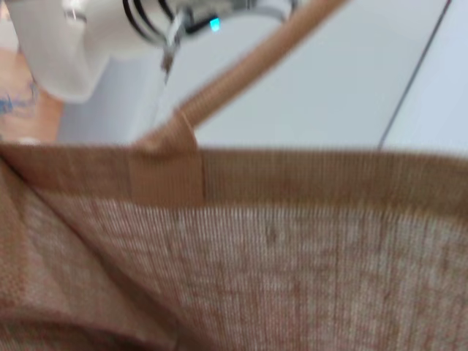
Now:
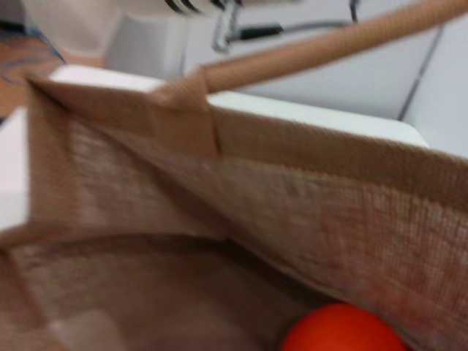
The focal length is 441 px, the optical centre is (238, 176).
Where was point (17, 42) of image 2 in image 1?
out of view
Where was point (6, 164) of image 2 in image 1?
out of view
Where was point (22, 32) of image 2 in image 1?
out of view
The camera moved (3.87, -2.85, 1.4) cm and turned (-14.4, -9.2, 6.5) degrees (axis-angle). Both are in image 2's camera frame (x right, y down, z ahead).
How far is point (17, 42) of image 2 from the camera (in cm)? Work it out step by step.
Same point in image 1: out of view, so can't triangulate
Depth by eye ~ 247.2 cm
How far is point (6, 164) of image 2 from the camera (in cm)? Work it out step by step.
Same point in image 1: out of view, so can't triangulate
Depth by eye ~ 45.4 cm
